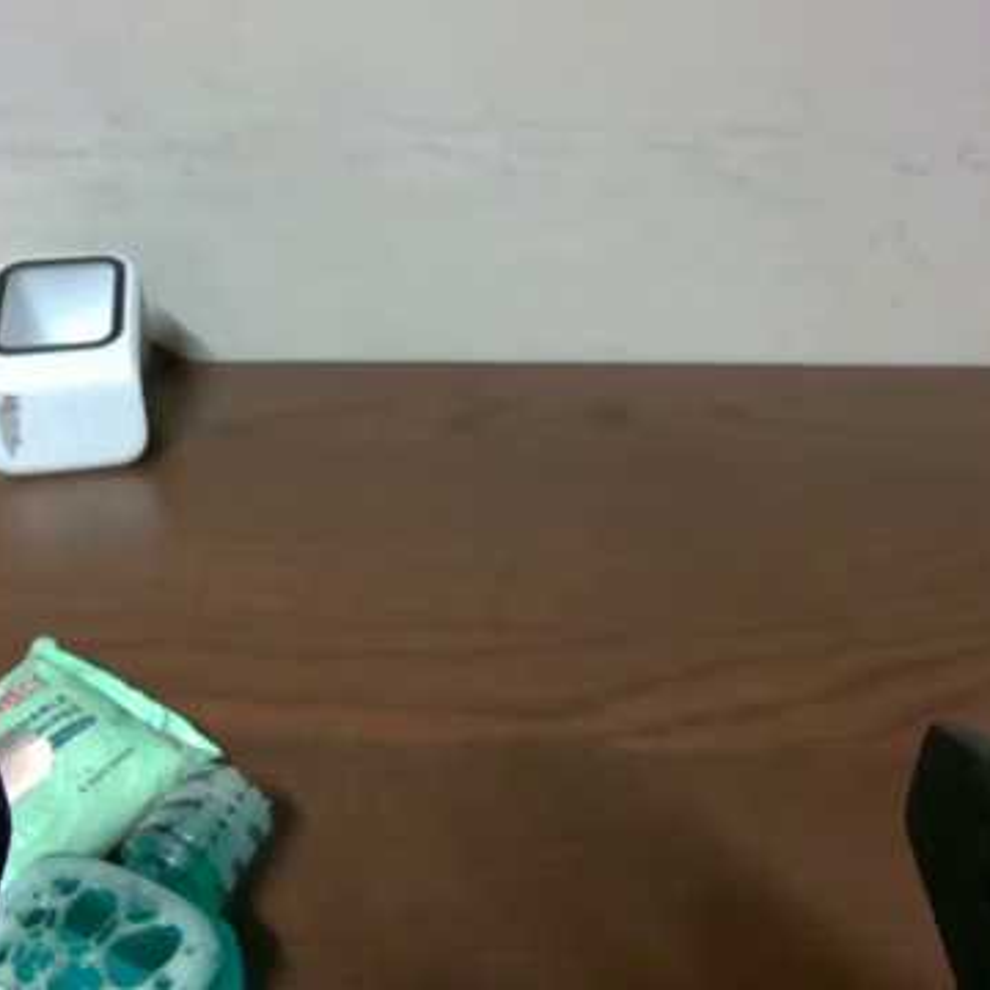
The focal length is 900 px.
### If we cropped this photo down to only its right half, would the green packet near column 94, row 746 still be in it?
No

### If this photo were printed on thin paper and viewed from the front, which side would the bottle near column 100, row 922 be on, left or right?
Left

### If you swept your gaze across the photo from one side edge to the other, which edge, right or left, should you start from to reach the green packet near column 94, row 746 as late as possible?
Right

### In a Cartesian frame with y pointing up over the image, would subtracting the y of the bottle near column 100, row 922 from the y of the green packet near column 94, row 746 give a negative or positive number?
Positive

